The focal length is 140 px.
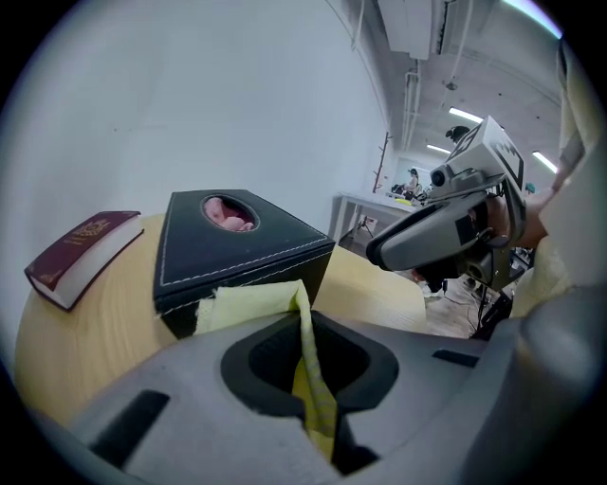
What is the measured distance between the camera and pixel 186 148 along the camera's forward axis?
287mm

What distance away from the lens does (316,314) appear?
0.096 m

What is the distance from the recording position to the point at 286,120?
1.684ft

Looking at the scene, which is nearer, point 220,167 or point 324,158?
point 220,167

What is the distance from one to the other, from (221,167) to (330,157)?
30.52 inches

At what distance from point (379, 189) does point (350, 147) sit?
1.651 meters

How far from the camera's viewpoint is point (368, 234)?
96.44 inches

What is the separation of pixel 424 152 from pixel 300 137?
459.5 centimetres

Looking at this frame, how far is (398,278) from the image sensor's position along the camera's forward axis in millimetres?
254

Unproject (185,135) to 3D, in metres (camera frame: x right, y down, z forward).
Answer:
(-0.319, -0.291, 0.269)

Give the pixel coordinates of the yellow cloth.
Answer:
(248, 307)

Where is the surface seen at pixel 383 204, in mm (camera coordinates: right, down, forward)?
(647, -310, 1044)

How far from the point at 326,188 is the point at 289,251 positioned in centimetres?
103.9

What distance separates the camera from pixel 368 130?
4.387 ft

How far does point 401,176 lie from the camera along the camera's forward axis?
3580 millimetres

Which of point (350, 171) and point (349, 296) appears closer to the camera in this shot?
point (349, 296)

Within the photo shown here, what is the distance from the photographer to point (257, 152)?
1.582ft

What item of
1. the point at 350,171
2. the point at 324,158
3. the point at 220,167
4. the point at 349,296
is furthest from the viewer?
the point at 350,171
